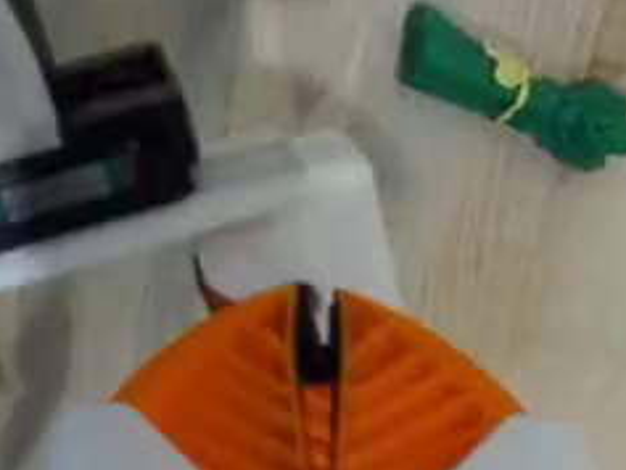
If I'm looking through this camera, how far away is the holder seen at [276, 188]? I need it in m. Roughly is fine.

0.19m.

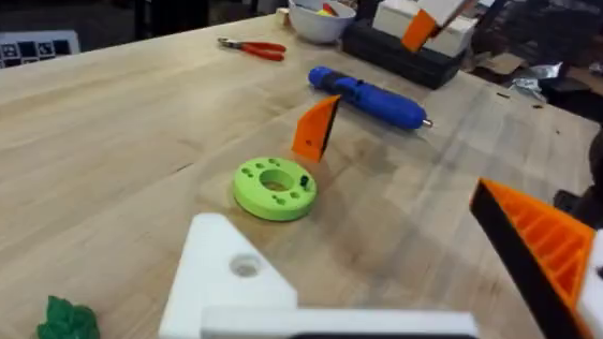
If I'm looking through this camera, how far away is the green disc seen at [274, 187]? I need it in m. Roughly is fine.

0.43m.

